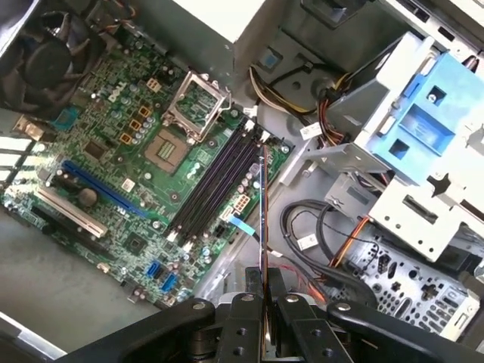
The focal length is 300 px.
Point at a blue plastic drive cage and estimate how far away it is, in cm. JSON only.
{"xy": [423, 125], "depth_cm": 20.3}
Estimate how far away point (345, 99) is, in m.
0.26
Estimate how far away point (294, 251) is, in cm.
34.7
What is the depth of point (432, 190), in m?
0.21
